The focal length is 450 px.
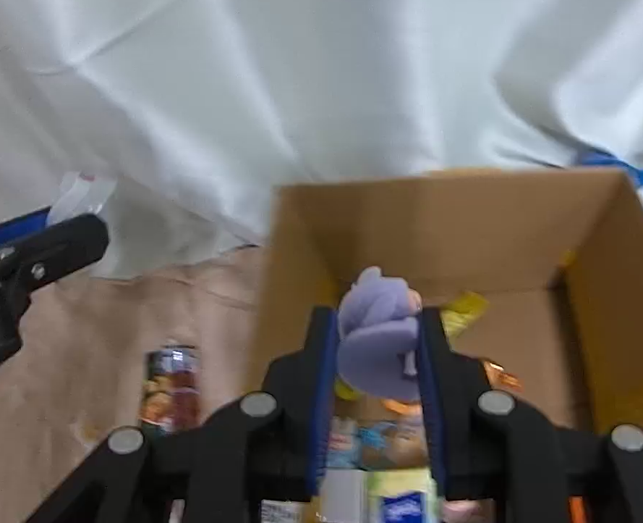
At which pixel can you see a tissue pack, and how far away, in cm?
[401,513], 27.6 cm

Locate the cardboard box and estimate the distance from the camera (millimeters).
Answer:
(446, 219), 295 millimeters

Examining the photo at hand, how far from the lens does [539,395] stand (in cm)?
31.2

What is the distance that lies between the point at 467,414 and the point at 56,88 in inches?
12.03

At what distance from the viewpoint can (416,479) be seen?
288 millimetres

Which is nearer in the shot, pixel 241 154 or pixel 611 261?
pixel 611 261

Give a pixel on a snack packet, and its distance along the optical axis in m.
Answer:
(172, 386), 0.380 m

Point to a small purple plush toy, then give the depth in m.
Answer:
(377, 335), 0.115 m

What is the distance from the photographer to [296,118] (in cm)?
32.7

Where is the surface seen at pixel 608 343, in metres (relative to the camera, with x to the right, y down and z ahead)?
(0.195, 0.064, 0.259)

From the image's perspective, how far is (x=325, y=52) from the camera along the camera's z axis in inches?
10.50

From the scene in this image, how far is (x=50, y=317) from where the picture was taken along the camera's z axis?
471 mm

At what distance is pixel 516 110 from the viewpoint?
35.2 centimetres

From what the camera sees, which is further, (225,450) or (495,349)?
(495,349)

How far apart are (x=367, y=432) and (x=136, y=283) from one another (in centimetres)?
29.8

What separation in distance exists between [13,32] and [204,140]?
0.170 m

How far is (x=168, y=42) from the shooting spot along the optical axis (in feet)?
0.823

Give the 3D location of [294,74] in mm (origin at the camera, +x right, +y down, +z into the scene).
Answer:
(-21, -127, 288)

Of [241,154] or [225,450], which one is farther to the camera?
[241,154]

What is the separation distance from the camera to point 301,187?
286 mm

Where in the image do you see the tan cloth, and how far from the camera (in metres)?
[35, 408], 0.403 metres

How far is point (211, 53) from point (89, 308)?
1.116 feet
